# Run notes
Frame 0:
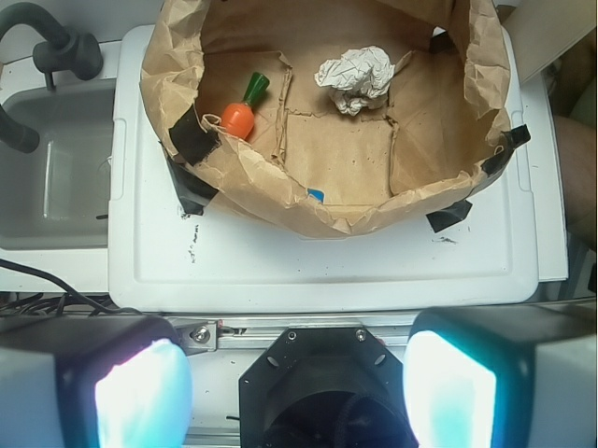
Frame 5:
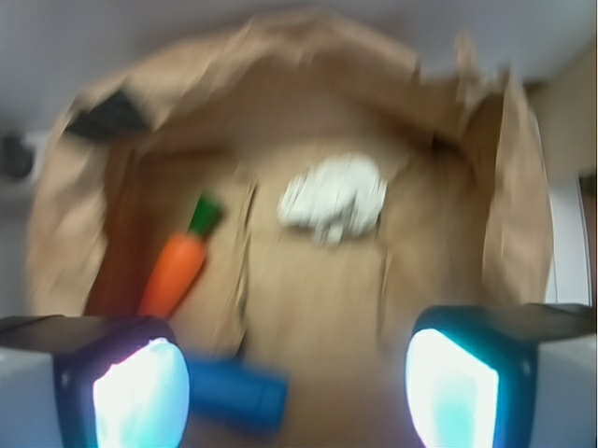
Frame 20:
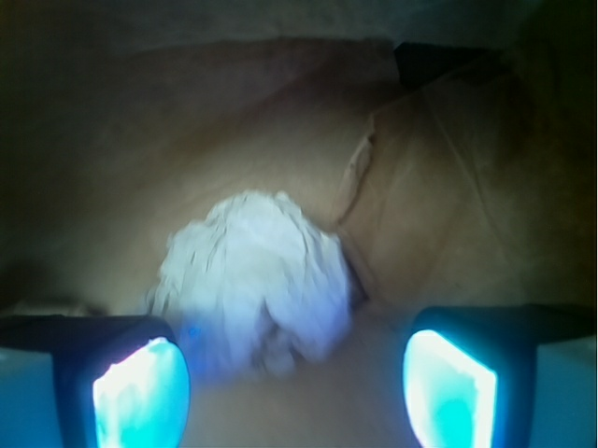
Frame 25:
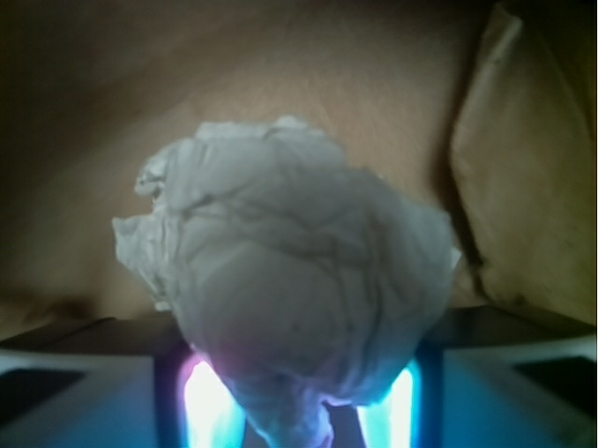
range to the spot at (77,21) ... 5.7 cm
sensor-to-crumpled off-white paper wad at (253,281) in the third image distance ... 7.0 cm
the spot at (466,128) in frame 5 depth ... 16.1 cm
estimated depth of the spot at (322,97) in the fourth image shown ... 7.7 cm
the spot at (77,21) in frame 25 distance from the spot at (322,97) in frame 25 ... 5.7 cm
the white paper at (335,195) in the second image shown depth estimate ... 19.4 cm
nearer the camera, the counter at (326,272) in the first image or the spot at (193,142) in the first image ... the spot at (193,142) in the first image
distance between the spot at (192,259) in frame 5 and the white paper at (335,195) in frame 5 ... 10.7 cm
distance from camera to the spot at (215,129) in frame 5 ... 23.0 cm
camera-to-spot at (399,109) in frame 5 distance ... 18.5 cm
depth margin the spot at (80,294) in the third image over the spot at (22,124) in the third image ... 3.0 cm
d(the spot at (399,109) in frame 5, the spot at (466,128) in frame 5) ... 4.1 cm
